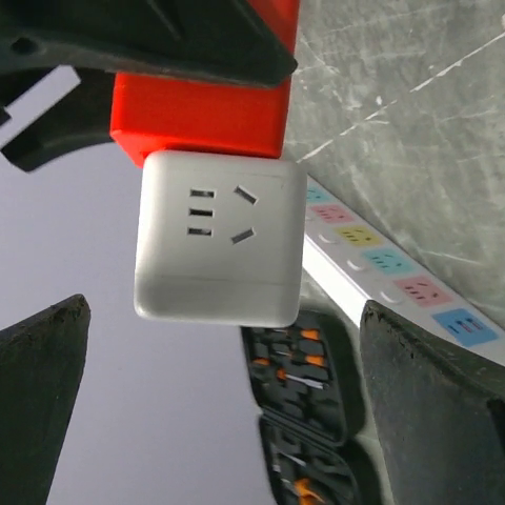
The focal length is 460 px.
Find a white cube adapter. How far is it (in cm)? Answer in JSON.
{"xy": [223, 202], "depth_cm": 15.0}
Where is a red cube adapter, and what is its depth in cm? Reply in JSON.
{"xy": [174, 115], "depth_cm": 15.1}
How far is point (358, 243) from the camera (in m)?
0.392
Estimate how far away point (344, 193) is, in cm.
46.0
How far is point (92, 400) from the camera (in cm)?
69.5
